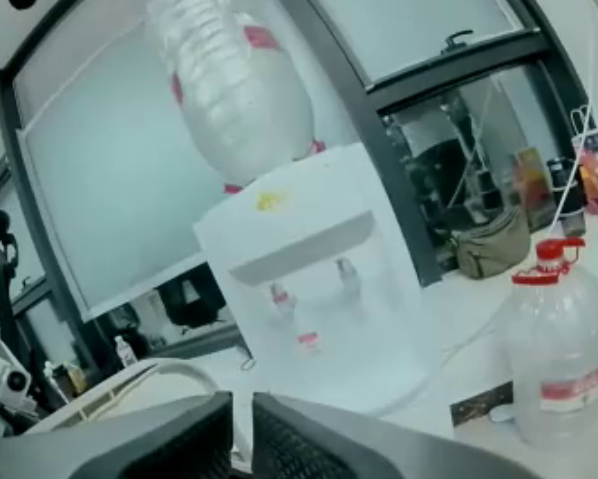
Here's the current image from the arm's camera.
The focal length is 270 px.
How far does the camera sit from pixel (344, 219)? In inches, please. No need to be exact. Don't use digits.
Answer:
sixteen inches
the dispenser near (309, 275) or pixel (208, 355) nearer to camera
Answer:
the dispenser near (309, 275)
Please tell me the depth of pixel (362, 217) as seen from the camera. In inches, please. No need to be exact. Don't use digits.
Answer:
sixteen inches
